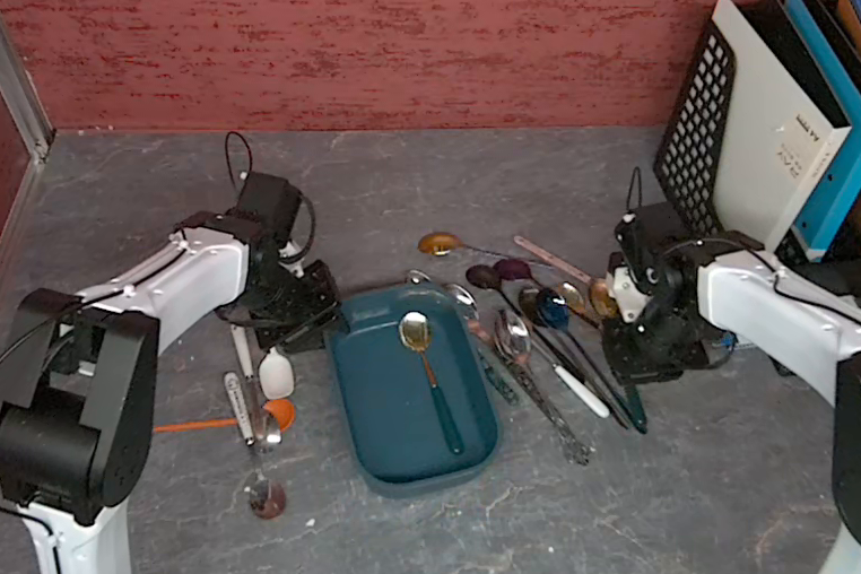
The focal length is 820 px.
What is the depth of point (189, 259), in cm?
65.1
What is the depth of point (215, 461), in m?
0.911
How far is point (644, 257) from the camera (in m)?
0.797
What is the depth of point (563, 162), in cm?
121.2
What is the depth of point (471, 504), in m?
0.887
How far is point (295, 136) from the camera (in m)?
1.249
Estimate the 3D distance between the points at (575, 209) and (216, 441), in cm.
57.3
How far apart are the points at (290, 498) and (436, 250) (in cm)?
38.2
